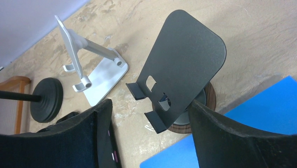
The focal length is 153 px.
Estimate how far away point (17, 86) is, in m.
0.424
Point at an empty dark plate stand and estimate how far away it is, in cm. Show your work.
Position in the image: (183, 66)
Edges: (152, 126), (211, 30)
Span in the image = √((211 − 152)² + (126 − 30)²) = 113 px
Physical span ≈ 9.9 cm
Distance from the camera = focal length × physical span / span in the image = 153 × 9.9 / 113 = 13.4 cm
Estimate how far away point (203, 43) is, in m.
0.114
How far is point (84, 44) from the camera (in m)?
0.215
